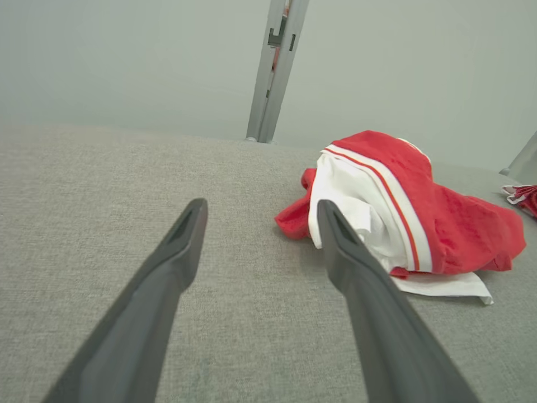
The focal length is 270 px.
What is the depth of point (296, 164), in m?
0.380
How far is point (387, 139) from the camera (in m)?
0.252
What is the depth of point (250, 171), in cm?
33.8
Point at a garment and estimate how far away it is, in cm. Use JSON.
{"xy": [398, 218], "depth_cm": 21.8}
